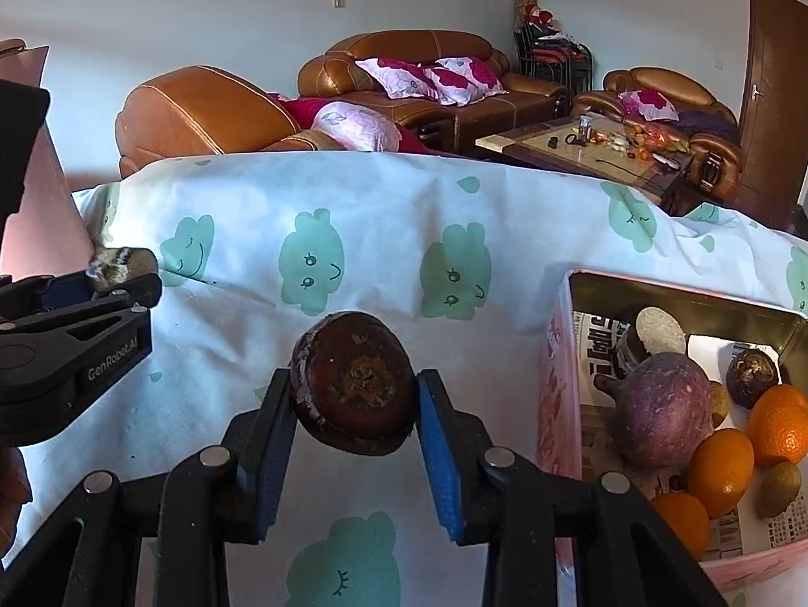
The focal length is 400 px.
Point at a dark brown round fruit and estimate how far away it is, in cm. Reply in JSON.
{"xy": [356, 393], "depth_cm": 10.4}
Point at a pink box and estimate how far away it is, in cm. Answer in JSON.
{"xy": [559, 402], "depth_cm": 13.4}
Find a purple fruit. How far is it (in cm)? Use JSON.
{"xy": [663, 409], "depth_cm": 11.3}
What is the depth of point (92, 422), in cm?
16.6
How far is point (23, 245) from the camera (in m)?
0.230
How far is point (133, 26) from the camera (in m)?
1.560
